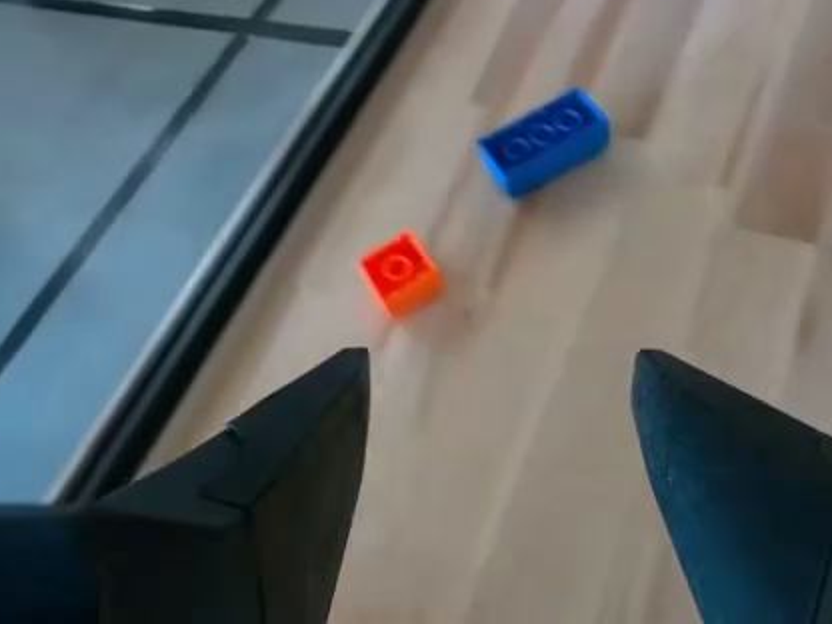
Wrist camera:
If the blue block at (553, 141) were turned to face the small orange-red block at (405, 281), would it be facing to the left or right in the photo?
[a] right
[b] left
b
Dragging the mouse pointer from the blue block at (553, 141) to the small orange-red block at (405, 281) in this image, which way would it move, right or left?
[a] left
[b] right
a
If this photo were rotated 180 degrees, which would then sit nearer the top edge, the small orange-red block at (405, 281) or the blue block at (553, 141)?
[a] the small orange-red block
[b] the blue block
a
